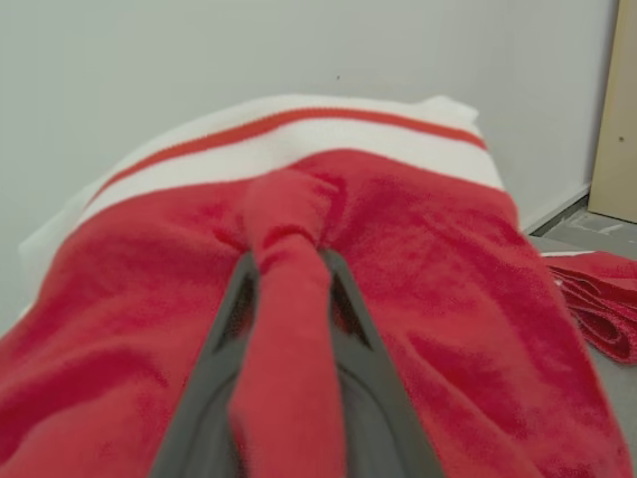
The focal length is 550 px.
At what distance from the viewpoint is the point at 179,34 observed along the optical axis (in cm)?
54.7

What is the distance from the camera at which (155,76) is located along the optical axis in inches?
21.56

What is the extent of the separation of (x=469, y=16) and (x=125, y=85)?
51.0cm

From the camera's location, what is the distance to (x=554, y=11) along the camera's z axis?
89.3 cm

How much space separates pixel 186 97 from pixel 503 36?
1.723ft

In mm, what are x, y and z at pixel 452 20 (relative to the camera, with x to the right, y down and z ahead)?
(190, -307, 771)

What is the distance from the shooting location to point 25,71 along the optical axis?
0.472m

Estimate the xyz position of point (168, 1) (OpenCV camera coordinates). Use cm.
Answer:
(-15.0, -23.8, 52.9)

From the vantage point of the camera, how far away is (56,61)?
486mm

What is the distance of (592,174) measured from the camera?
114.4cm

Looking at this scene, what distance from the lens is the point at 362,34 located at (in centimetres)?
68.6

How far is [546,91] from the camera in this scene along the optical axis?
95.5 cm

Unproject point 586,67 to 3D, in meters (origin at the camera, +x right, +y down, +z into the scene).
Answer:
(0.478, -0.307, 1.000)

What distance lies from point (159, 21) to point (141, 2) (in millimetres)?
25

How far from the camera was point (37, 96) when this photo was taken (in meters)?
0.487
